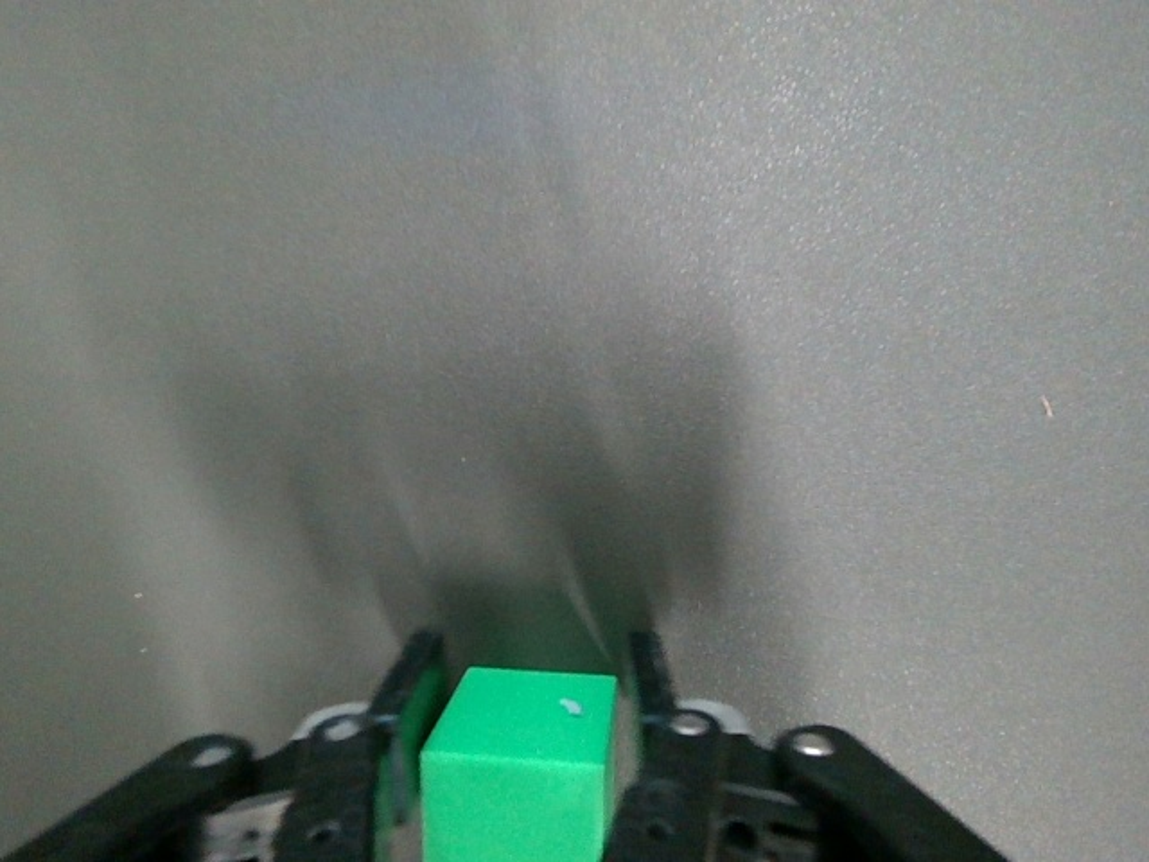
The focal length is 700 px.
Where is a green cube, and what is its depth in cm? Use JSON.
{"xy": [525, 758], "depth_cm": 12.5}
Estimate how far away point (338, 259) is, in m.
0.147
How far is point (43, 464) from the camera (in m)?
0.159
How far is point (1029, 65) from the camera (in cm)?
12.8
